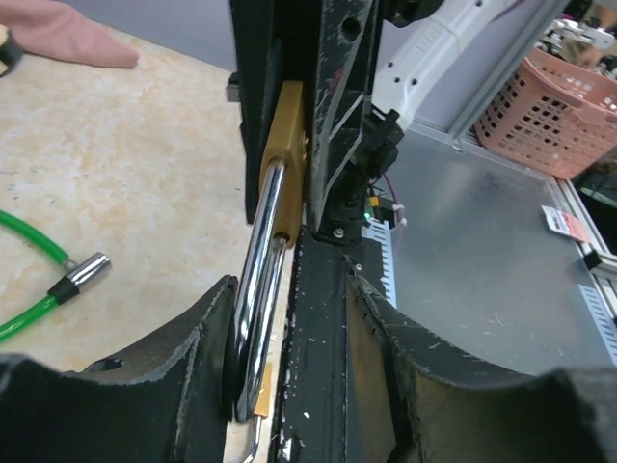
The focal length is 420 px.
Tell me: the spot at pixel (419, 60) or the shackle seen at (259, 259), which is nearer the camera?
The shackle seen at (259, 259)
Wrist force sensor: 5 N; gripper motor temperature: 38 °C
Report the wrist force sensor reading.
The wrist force sensor reads 5 N.
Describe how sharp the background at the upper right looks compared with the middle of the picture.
The upper right background looks softer and blurrier than the middle of the picture.
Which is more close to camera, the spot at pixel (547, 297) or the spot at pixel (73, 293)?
The spot at pixel (73, 293)
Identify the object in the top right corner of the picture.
A pink plastic basket with holes
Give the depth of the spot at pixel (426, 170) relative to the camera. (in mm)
743 mm
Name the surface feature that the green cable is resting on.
A beige, marble-patterned tabletop
